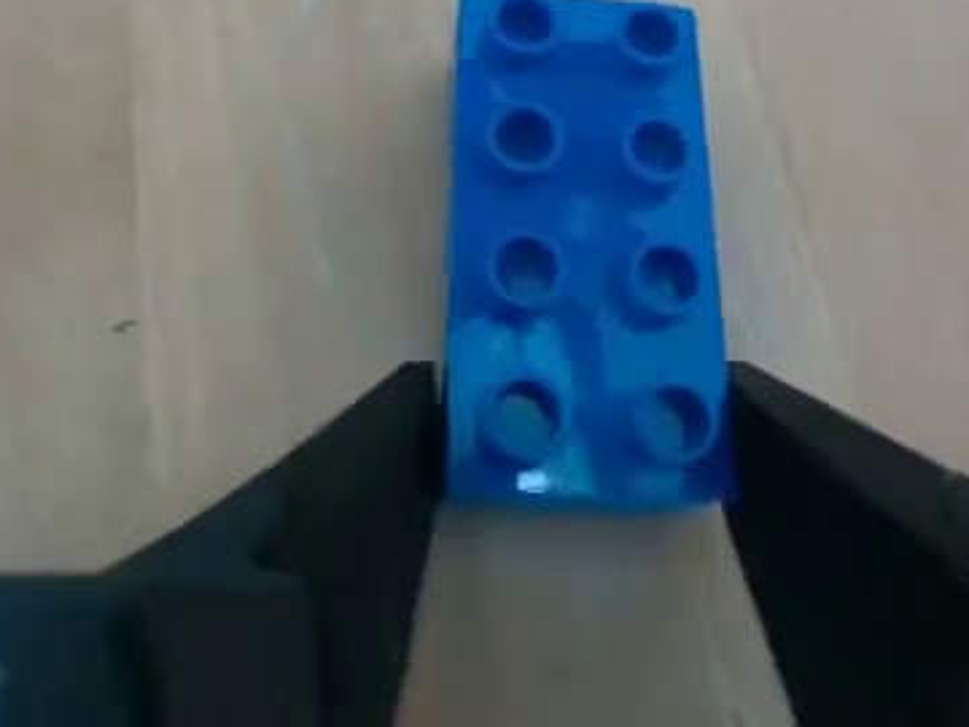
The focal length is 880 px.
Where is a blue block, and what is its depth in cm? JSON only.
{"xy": [582, 367], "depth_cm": 9.3}
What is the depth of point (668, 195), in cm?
10.0
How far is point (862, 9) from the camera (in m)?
0.133
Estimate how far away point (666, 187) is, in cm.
9.9
